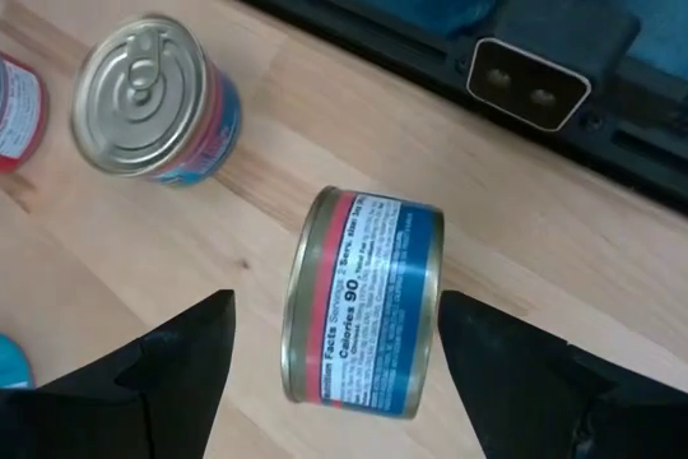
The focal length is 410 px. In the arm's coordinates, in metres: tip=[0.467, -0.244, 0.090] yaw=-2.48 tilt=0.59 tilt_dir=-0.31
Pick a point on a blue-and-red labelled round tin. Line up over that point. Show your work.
Blue-and-red labelled round tin: pixel (365, 279)
Spot straight below the gripper: (354, 303)
Error right in the picture ≈ 0.004 m
Error up in the picture ≈ 0.006 m
Picture right, in the arm's axes = (cos(yaw), sin(yaw)) = (cos(-2.48), sin(-2.48)) = (-0.789, -0.614)
Picture up, in the arm's axes = (-sin(yaw), cos(yaw)) = (0.614, -0.789)
Move = error right · picture right + error up · picture up = 0.004 · (-0.789, -0.614) + 0.006 · (0.614, -0.789) = (0.001, -0.007) m
New position = tip + move = (0.467, -0.244) + (0.001, -0.007) = (0.468, -0.251) m
Distance to move = √(0.001² + (-0.007)²) = 0.007 m
Lined up already (within 0.02 m)? 0.007 < 0.02, so yes
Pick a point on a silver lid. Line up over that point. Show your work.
Silver lid: pixel (138, 109)
Spot straight below the gripper: (354, 303)
Error right in the picture ≈ -0.117 m
Error up in the picture ≈ 0.092 m
Picture right, in the arm's axes = (cos(yaw), sin(yaw)) = (cos(-2.48), sin(-2.48)) = (-0.789, -0.614)
Picture up, in the arm's axes = (-sin(yaw), cos(yaw)) = (0.614, -0.789)
Move = error right · picture right + error up · picture up = -0.117 · (-0.789, -0.614) + 0.092 · (0.614, -0.789) = (0.149, -0.001) m
New position = tip + move = (0.467, -0.244) + (0.149, -0.001) = (0.616, -0.245) m
Distance to move = √(0.149² + (-0.001)²) = 0.149 m
Lined up already (within 0.02 m)? 0.149 ≥ 0.02, so no
